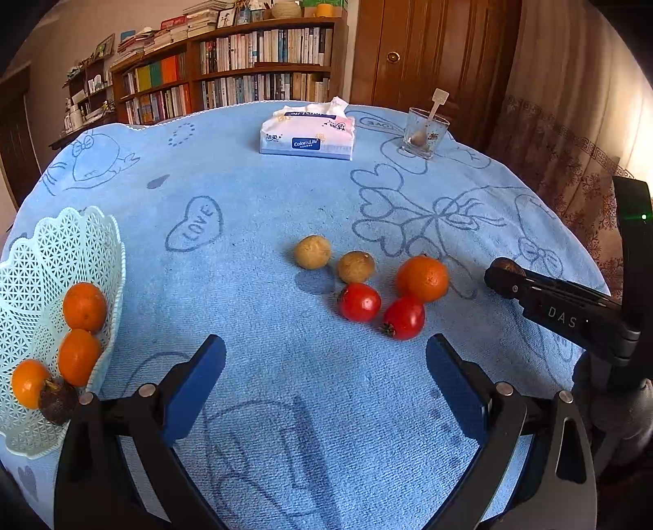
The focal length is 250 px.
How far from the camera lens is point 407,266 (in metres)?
0.17

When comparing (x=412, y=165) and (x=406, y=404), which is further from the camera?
(x=412, y=165)

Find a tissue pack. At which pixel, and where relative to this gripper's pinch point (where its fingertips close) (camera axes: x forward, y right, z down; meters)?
[307,133], offset (0.167, -0.021, -0.211)

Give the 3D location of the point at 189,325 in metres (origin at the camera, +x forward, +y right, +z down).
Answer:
(0.153, -0.093, 0.041)

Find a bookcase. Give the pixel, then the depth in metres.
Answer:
(229,69), 0.983 metres

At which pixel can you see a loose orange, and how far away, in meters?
(423, 278), 0.162 meters

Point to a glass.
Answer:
(425,133)

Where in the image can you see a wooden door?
[429, 53]

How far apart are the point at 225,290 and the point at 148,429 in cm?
13.6

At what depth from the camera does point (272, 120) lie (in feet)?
0.99

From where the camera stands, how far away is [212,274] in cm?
18.4

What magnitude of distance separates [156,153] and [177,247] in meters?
0.27

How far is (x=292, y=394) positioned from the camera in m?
0.13

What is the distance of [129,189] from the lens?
253 mm

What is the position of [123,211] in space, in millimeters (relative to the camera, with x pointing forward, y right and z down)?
(223, -240, -66)

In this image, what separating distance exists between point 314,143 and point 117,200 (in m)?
0.28

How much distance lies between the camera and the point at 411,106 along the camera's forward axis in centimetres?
111.5

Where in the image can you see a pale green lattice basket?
(61, 245)

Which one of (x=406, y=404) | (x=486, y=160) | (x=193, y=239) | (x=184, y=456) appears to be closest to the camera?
(x=184, y=456)

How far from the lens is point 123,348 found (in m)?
0.13

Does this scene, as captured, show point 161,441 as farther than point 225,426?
No

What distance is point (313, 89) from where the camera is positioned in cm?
101.2

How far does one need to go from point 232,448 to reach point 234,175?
0.920 feet
